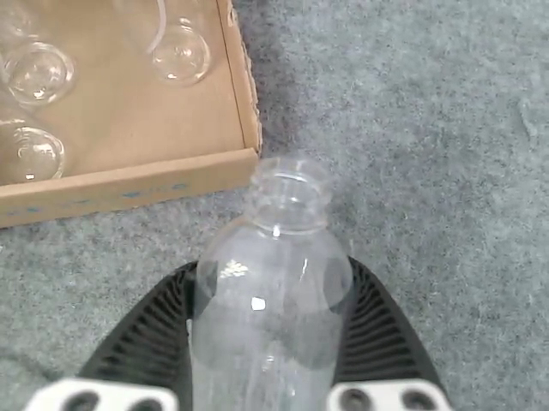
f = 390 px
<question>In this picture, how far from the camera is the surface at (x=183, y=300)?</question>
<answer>The z-distance from the camera to the surface at (x=183, y=300) is 0.109 meters.</answer>
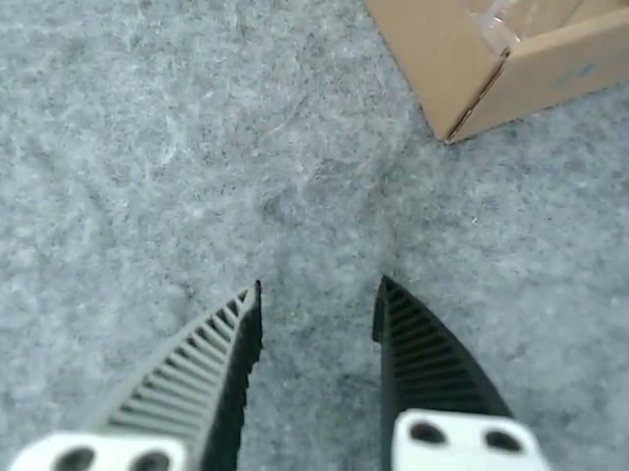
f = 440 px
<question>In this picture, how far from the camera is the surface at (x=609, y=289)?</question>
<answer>The z-distance from the camera to the surface at (x=609, y=289) is 0.160 meters.</answer>
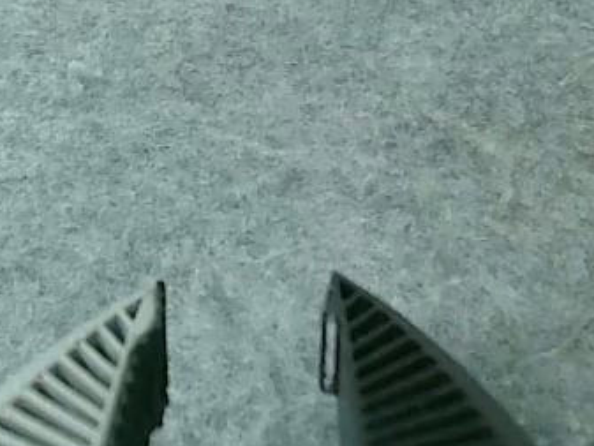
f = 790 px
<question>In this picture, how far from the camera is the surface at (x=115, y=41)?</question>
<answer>The z-distance from the camera to the surface at (x=115, y=41) is 0.311 meters.</answer>
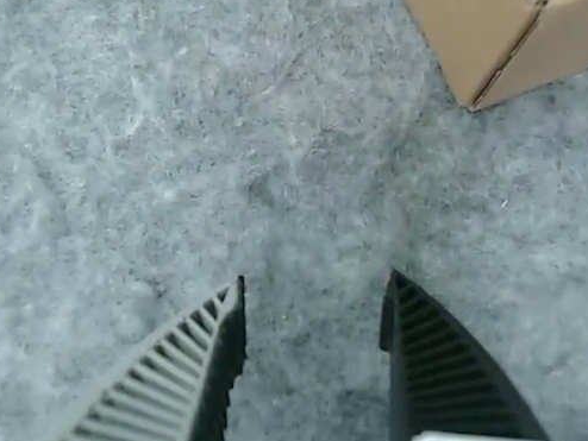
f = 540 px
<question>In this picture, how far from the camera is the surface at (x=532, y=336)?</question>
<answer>The z-distance from the camera to the surface at (x=532, y=336) is 0.153 meters.</answer>
